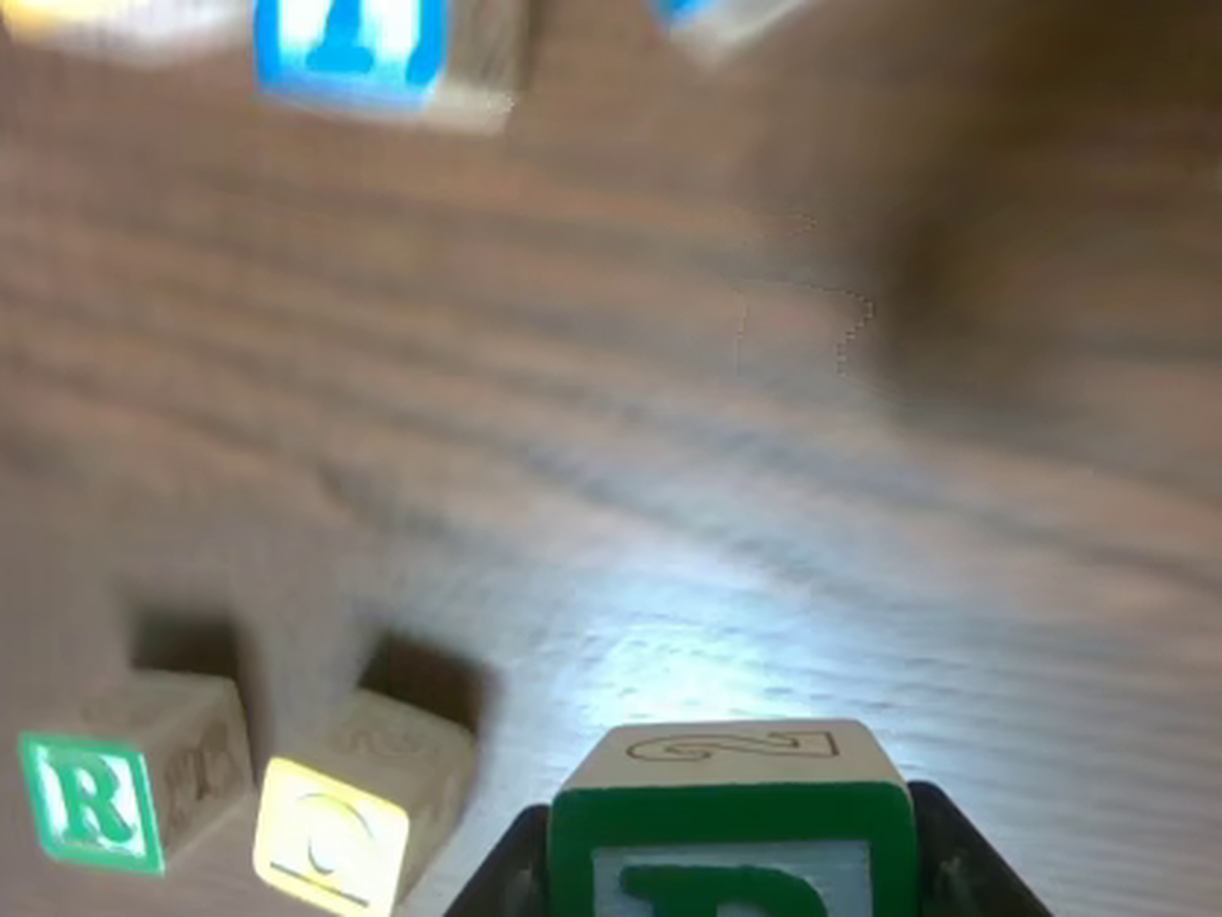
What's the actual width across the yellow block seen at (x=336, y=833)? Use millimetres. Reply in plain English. Close to 30 mm.
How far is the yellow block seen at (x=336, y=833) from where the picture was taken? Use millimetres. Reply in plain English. Looks like 183 mm.
